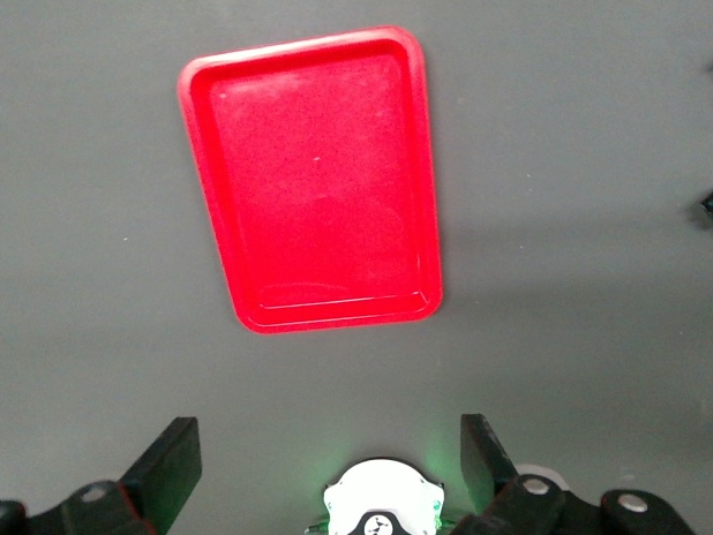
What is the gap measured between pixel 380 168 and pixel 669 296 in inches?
15.71

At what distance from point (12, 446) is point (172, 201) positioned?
0.533m

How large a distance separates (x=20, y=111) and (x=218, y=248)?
11.24 inches

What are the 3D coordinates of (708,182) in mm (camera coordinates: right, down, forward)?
(403, -97, 506)

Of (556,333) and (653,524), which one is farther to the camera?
(556,333)

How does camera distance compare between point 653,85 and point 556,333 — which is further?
point 556,333

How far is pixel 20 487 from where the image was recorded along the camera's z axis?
761 mm

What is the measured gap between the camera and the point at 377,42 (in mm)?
468

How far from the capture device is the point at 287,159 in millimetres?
534

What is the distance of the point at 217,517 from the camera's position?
752mm

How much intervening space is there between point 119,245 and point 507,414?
0.583 meters

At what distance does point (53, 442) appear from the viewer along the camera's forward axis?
72.0cm

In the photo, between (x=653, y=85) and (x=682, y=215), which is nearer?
(x=653, y=85)

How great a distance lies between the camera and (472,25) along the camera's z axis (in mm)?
471

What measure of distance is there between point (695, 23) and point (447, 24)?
249mm

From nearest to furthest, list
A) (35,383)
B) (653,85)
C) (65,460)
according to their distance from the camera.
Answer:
(653,85), (35,383), (65,460)

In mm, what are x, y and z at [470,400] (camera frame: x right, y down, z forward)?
(162, 190, 632)

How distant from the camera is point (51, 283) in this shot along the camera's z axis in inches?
24.34

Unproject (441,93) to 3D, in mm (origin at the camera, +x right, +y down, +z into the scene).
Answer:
(94, -192, 496)

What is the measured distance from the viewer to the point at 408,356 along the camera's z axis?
61.5 centimetres

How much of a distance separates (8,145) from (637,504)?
0.703 metres

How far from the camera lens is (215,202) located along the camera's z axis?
0.536 m

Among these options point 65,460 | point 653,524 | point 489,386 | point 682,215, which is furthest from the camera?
point 65,460
